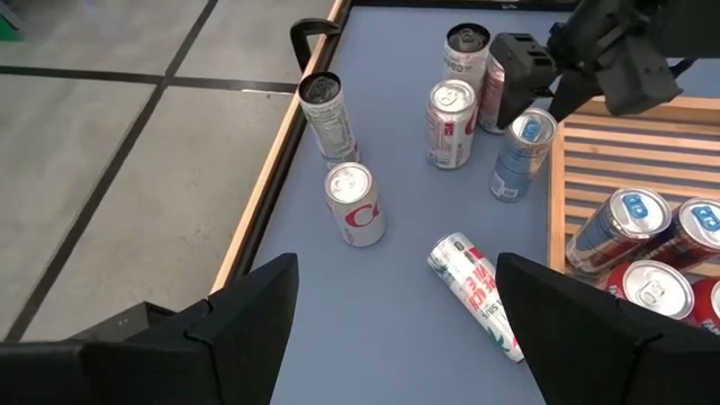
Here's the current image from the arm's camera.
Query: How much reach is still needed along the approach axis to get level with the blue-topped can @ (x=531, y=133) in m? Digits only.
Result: 0.318
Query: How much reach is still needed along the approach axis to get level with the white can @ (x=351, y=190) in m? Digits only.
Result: 0.301
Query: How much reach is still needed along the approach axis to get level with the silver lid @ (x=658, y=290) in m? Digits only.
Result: 0.185
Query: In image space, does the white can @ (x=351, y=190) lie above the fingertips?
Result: yes
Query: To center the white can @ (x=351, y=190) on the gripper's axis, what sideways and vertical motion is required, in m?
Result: left by 0.025 / down by 0.069
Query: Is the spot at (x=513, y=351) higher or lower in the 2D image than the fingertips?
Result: lower
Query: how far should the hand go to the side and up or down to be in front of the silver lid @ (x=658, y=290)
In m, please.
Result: right by 0.256 / down by 0.127
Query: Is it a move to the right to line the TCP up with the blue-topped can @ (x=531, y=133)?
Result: yes
